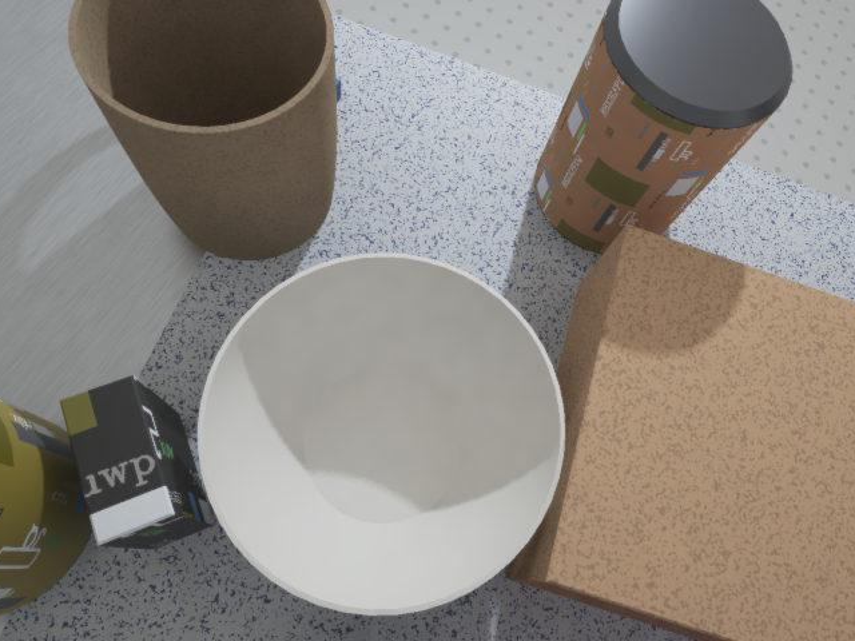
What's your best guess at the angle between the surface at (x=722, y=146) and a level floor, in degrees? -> 90°
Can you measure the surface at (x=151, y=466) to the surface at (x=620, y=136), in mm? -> 202 millimeters
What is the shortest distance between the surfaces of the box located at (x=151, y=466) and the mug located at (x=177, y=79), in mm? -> 69 millimeters
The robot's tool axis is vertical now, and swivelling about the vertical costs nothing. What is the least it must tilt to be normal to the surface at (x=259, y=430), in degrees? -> 56°
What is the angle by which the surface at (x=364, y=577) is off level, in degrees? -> 60°
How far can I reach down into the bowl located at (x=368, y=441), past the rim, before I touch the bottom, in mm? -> 51 millimeters
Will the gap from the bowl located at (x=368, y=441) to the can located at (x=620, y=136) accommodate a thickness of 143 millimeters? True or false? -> false
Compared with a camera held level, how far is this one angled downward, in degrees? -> 69°
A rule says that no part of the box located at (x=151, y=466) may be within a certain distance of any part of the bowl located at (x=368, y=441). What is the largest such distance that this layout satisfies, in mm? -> 10 millimeters
